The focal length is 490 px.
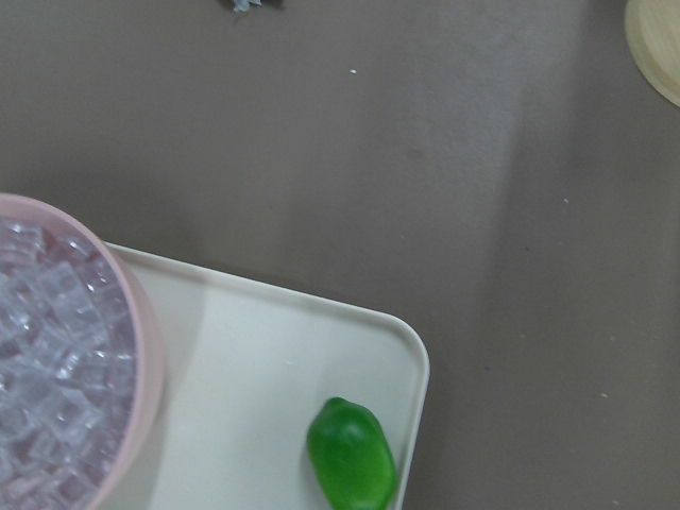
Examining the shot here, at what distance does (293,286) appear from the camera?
355 millimetres

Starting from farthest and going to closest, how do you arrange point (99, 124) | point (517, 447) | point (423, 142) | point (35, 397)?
point (99, 124) > point (423, 142) > point (517, 447) > point (35, 397)

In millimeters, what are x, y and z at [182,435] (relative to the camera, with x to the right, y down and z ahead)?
(-110, 126, 341)

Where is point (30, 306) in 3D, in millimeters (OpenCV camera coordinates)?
(-193, 33, 304)

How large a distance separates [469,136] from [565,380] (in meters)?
0.18

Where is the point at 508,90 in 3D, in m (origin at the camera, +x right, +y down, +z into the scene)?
(0.125, -0.121, 0.366)

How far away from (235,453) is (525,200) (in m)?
0.27

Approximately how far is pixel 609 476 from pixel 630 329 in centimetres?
9.5

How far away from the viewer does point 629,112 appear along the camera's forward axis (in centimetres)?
35.4

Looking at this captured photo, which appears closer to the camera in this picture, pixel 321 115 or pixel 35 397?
pixel 35 397

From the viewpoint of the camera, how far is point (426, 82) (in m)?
0.37

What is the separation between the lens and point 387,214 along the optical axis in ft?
1.17

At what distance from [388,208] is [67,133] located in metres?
0.27

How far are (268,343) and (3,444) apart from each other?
6.64 inches

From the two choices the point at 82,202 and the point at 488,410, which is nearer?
the point at 488,410

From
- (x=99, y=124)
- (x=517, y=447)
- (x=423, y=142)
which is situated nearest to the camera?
(x=517, y=447)

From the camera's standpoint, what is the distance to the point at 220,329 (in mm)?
352

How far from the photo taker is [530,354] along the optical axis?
330 millimetres

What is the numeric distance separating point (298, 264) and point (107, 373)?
0.462 feet

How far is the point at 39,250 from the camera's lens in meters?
0.31

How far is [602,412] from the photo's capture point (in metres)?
0.32

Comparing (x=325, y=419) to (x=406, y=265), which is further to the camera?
(x=406, y=265)

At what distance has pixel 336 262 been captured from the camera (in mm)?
355
